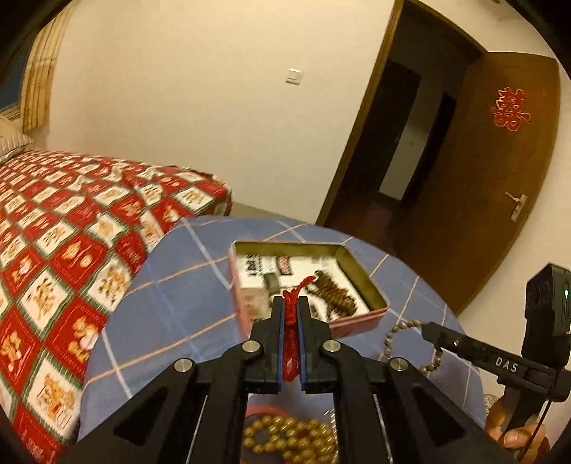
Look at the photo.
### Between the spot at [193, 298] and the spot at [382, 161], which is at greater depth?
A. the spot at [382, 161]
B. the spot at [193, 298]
A.

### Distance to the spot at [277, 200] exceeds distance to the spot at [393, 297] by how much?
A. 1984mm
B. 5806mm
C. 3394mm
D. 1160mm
D.

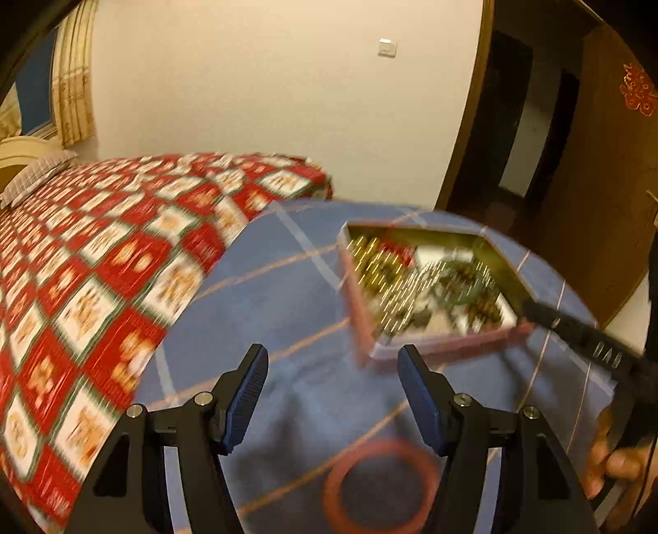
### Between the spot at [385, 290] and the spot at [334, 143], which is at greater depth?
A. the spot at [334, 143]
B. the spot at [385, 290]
A.

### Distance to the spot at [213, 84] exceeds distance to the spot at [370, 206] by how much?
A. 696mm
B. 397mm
A.

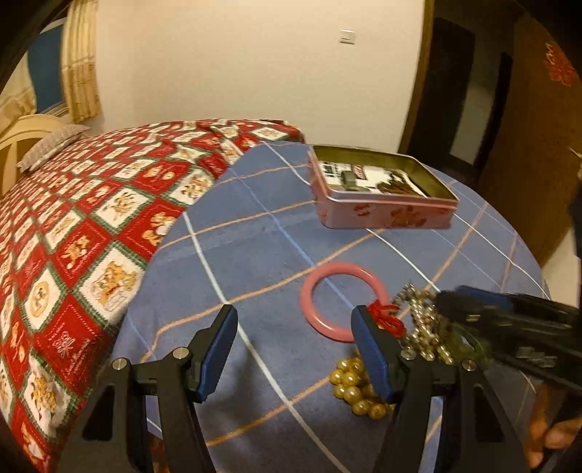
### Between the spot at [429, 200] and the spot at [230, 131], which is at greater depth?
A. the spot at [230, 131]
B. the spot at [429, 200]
A.

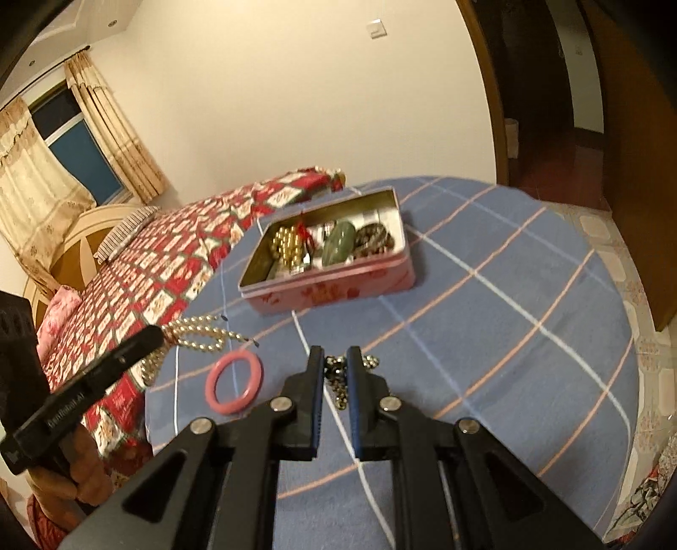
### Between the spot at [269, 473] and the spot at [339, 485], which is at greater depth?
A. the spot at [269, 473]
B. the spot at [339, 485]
B.

